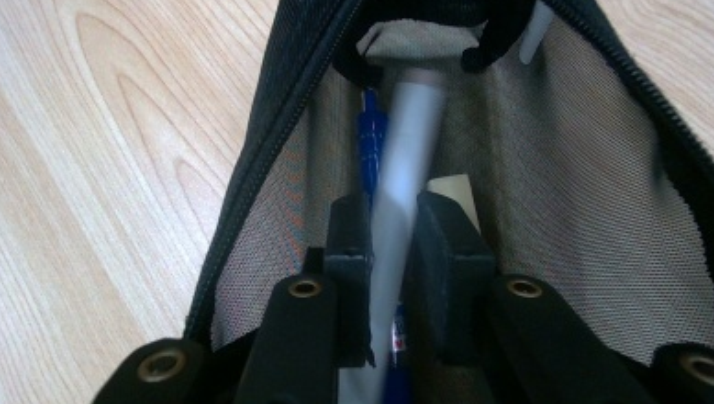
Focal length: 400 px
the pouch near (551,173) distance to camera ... 13.9 cm
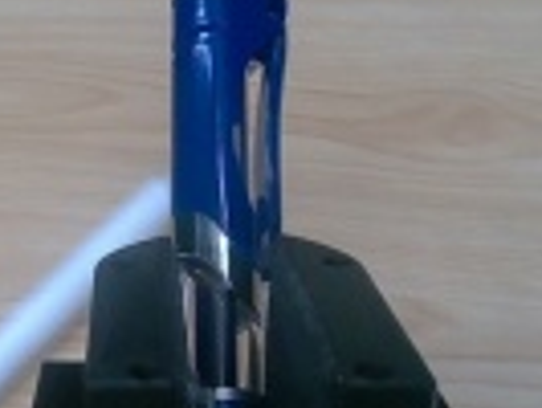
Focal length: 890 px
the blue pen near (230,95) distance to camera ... 11.5 cm
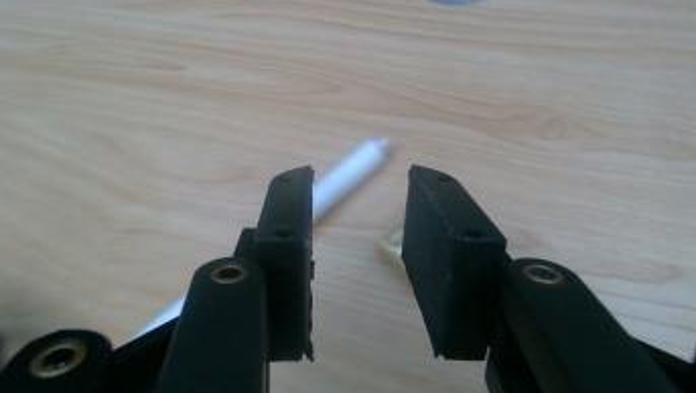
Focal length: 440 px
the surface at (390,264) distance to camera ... 18.0 cm
